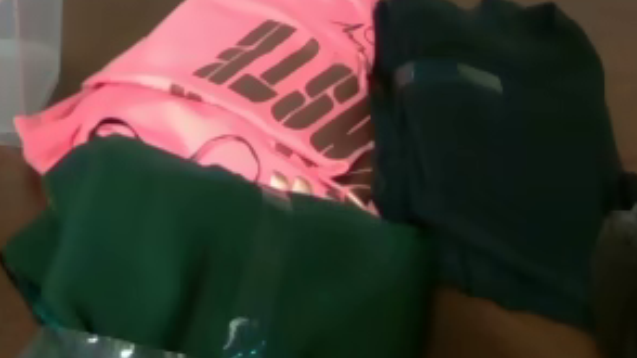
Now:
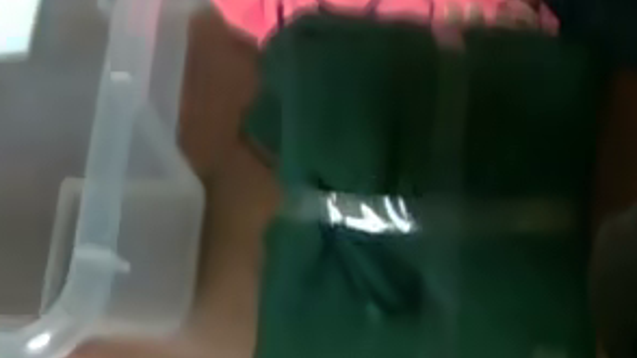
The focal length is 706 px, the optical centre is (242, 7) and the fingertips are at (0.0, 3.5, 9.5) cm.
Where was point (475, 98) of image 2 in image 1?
[292, 264]
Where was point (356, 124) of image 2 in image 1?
[150, 256]
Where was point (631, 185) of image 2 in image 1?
out of view
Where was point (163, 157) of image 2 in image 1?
out of view
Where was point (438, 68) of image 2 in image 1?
[258, 220]
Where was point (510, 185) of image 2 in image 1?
out of view
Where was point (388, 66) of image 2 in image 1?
[202, 202]
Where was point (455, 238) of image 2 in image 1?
out of view
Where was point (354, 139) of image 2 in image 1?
[143, 281]
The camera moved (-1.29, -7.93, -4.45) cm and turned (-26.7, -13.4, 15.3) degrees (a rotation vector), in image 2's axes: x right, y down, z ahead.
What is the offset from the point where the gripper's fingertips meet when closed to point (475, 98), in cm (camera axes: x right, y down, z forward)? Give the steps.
In image 1: (292, 264)
Lens distortion: small
Corrected for the turn = (292, 264) rotated by (26.7, 13.4, -15.3) degrees = (481, -114)
Parallax in y = -114 - 98 = -212 px
Pixels from centre = -114 - 7 = -121 px
Depth = (focal length · move down - pixels from centre · move ahead) / parallax = (706 · (-7.93) - (-121) · (-4.45)) / (-212) = (-5598.58 - 538.45) / (-212) = -6137.03 / (-212) = 28.9 cm
Right of the camera = (x - centre x) · depth / focal length = (475 - 242) · 28.9 / 706 = 9.5 cm
Down from the camera = (y - centre y) · depth / focal length = (98 - 7) · 28.9 / 706 = 3.7 cm
From the fingertips = (right, down, depth) - fingertips = (9.5, 3.7, 28.9) - (0.0, 3.5, 9.5) = (9.5, 0.2, 19.4) cm
Would the fingertips close on that exact spot? no
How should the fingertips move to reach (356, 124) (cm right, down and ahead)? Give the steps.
In image 1: (150, 256)
Lens distortion: small
Corrected for the turn = (150, 256) rotated by (26.7, 13.4, -15.3) degrees = (340, -88)
Parallax in y = -88 - 124 = -212 px
Pixels from centre = -88 - 7 = -95 px
Depth = (focal length · move down - pixels from centre · move ahead) / parallax = (706 · (-7.93) - (-95) · (-4.45)) / (-212) = (-5598.58 - 422.75) / (-212) = -6021.33 / (-212) = 28.4 cm
Right of the camera = (x - centre x) · depth / focal length = (356 - 242) · 28.4 / 706 = 4.6 cm
Down from the camera = (y - centre y) · depth / focal length = (124 - 7) · 28.4 / 706 = 4.7 cm
From the fingertips = (right, down, depth) - fingertips = (4.6, 4.7, 28.4) - (0.0, 3.5, 9.5) = (4.6, 1.2, 18.9) cm
Would the fingertips close on that exact spot? no
